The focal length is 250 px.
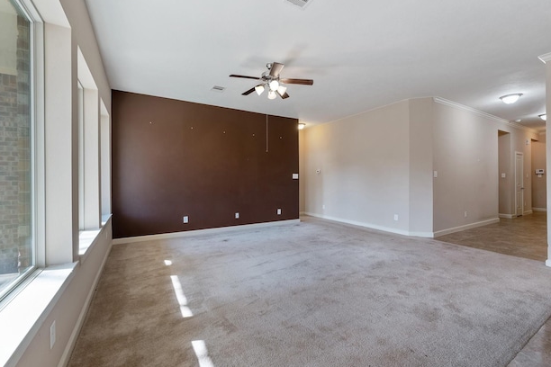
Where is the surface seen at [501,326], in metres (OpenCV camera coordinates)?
(1.79, 1.13, 2.03)

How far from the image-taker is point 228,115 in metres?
5.55

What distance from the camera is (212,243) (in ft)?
14.8

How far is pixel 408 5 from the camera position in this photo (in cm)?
231

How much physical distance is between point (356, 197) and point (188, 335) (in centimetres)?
520

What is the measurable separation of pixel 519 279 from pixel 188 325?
3.64 m

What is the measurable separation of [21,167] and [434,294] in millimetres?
3548

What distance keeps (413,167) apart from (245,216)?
371 cm

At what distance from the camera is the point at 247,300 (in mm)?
2415

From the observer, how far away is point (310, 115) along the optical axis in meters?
6.37

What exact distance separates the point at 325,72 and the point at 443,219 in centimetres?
387

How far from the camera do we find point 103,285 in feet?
8.91

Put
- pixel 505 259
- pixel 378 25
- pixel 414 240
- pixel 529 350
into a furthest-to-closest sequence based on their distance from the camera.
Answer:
pixel 414 240 > pixel 505 259 > pixel 378 25 > pixel 529 350

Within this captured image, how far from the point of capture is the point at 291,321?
6.80ft

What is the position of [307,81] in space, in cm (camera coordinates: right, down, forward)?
(42, -135, 332)

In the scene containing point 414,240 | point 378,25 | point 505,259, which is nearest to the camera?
point 378,25

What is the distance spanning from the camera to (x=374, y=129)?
19.0ft

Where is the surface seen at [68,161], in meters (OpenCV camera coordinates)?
(-1.47, -0.16, 1.76)

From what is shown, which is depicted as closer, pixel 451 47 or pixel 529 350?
pixel 529 350

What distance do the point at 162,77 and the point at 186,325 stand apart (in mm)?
3530

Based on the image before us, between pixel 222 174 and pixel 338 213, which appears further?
pixel 338 213

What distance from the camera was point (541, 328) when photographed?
6.61 ft

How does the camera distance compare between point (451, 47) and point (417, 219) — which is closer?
point (451, 47)
